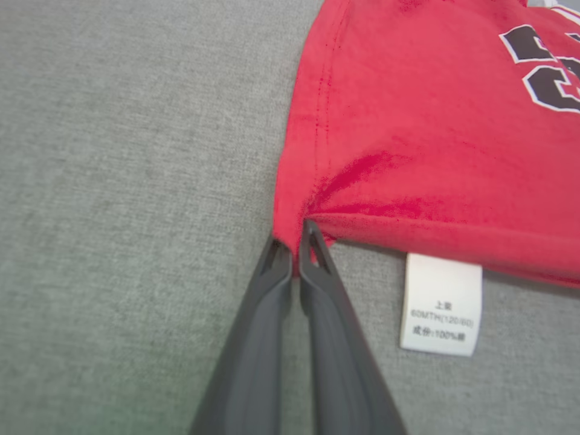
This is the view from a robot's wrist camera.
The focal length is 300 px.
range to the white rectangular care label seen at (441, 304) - 0.10 m
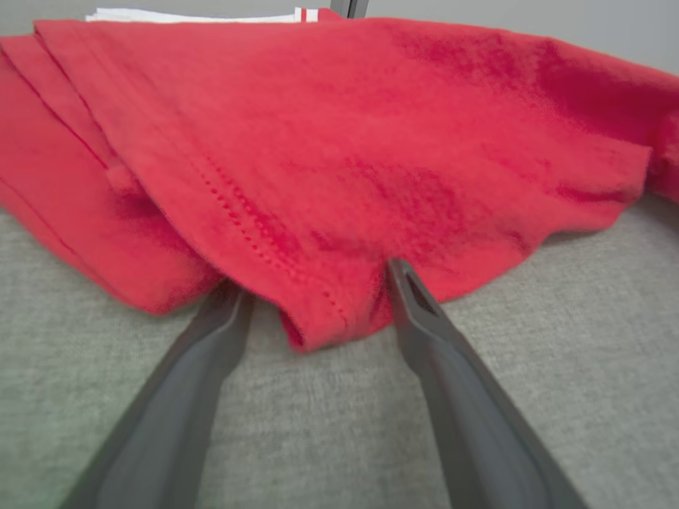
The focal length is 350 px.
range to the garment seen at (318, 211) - 0.10 m
